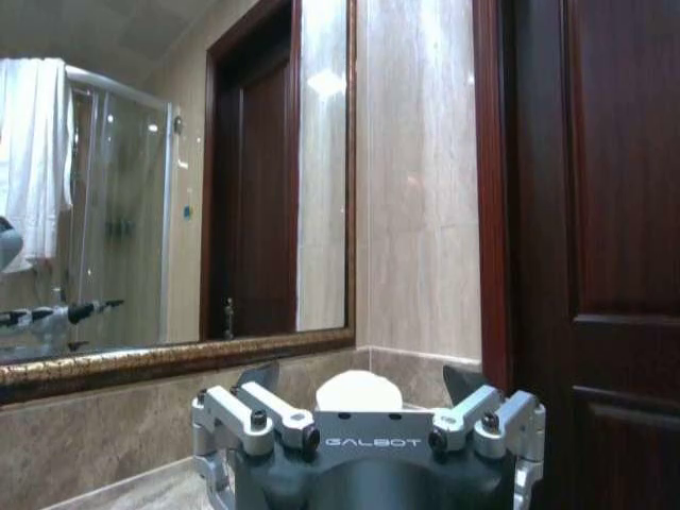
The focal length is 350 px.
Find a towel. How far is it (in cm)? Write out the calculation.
Pixel: (358, 392)
Opposite edges: (316, 391), (400, 391)
Size in the image = 400 − 316 = 84 px
Actual size ≈ 21.4 cm
Distance = focal length × actual size ÷ size in the image = 350 × 21.4 ÷ 84 = 89.2 cm
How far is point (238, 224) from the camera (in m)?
1.781
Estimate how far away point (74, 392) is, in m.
0.564
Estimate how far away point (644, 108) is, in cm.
80.3
